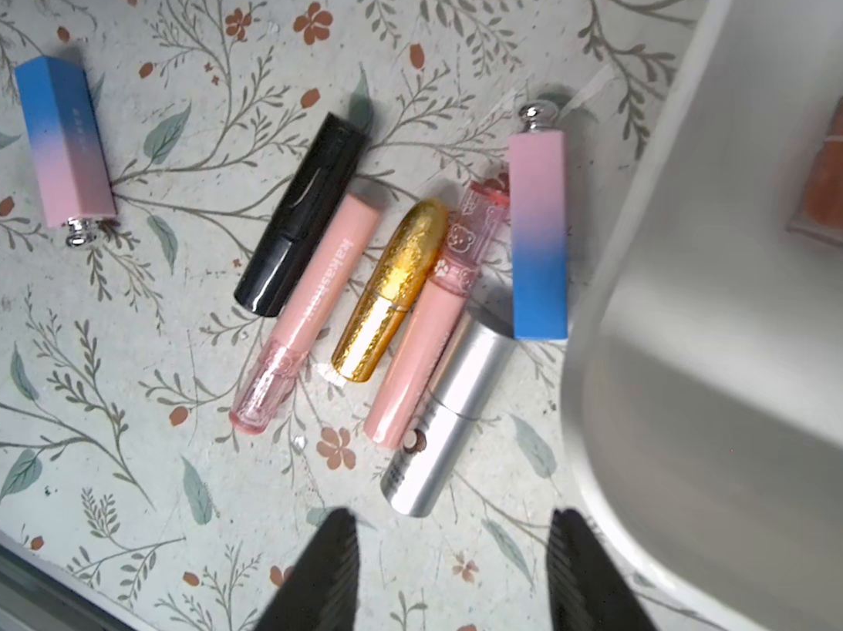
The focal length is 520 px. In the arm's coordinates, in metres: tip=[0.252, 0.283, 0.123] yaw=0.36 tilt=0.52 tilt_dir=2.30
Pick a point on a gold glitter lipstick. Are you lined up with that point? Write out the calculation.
Gold glitter lipstick: at (407, 260)
Going straight down, the gripper lands at: (522, 384)
Error right in the picture ≈ -0.045 m
Error up in the picture ≈ 0.047 m
Picture right, in the arm's axes = (cos(yaw), sin(yaw)) = (cos(0.36), sin(0.36)) = (0.936, 0.352)
Picture up, in the arm's axes = (-sin(yaw), cos(yaw)) = (-0.352, 0.936)
Move = error right · picture right + error up · picture up = -0.045 · (0.936, 0.352) + 0.047 · (-0.352, 0.936) = (-0.059, 0.028) m
Target = tip + move = (0.252, 0.283) + (-0.059, 0.028) = (0.193, 0.311) m
Length of the move = √((-0.059)² + 0.028²) = 0.065 m
Lined up (within 0.02 m)? 0.065 ≥ 0.02, so no
